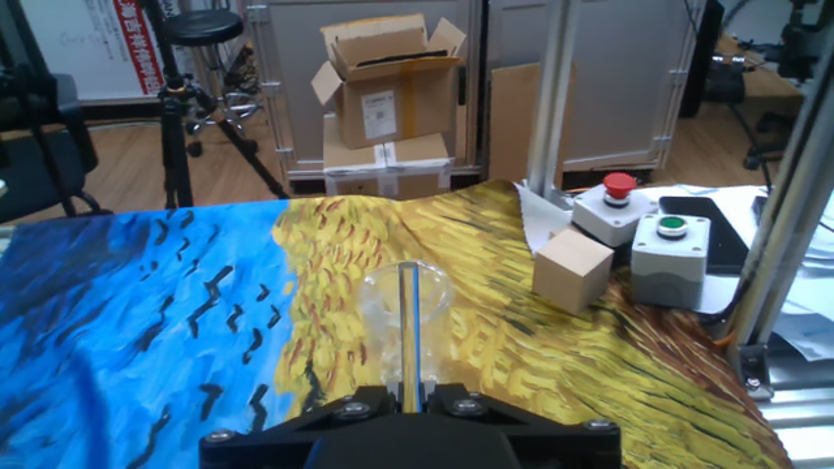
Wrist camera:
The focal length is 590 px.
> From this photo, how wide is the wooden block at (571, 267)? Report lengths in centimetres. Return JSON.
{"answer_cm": 8.4}
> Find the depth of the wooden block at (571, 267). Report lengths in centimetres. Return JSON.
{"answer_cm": 60.9}
